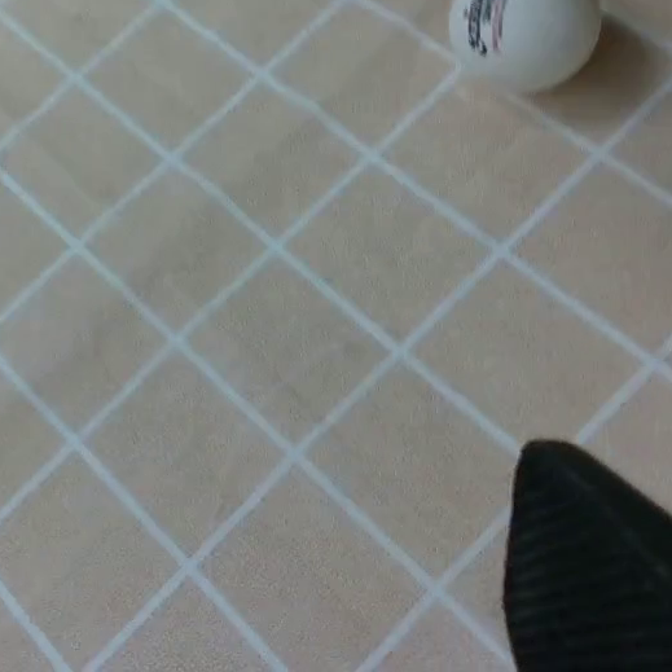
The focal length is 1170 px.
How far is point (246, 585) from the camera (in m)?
0.292
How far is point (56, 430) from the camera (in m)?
0.325
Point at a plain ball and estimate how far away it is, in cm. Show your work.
Location: (523, 26)
Opposite edges: (451, 38), (600, 8)
Size in the image = sqrt((600 - 451)^2 + (38 - 8)^2) = 152 px
Physical size: about 3.9 cm
Depth = focal length * physical size / size in the image = 1170 * 3.9 / 152 = 30.0 cm
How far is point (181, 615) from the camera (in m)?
0.293
